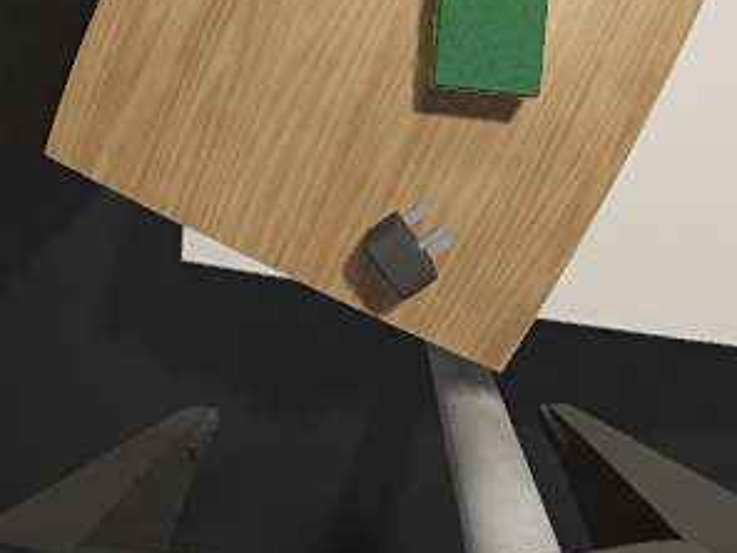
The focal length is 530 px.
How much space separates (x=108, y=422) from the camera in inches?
53.64

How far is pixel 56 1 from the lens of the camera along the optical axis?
0.56 metres

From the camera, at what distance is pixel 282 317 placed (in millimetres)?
1244

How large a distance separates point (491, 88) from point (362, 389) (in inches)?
44.04

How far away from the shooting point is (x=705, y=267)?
0.31 m

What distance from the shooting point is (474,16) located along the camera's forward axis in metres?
0.24

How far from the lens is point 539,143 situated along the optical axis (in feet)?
0.94

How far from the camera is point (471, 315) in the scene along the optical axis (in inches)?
12.62

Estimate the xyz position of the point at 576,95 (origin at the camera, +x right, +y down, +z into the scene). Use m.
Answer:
(0.120, -0.105, 0.277)

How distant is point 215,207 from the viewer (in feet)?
0.99

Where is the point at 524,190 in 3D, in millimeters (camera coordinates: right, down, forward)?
(91, -50, 296)
